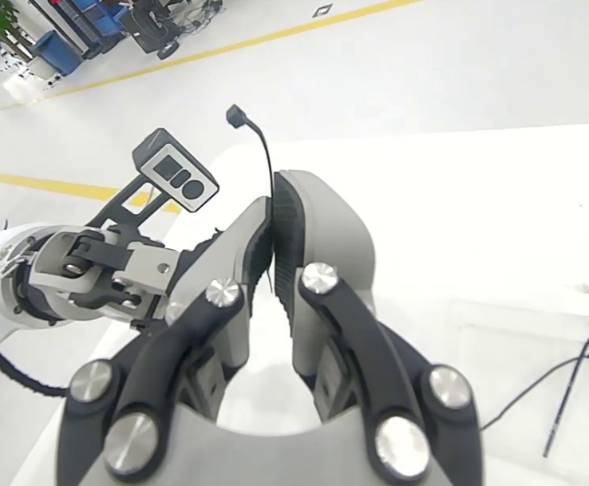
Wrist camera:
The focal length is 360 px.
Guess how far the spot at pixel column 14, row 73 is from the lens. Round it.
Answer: 498 centimeters
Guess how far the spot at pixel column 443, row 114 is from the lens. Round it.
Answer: 139 centimeters
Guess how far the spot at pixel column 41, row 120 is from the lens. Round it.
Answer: 385 centimeters
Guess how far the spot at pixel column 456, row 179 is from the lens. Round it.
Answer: 40 centimeters
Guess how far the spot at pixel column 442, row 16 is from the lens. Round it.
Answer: 171 centimeters
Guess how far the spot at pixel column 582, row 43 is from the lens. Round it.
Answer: 128 centimeters
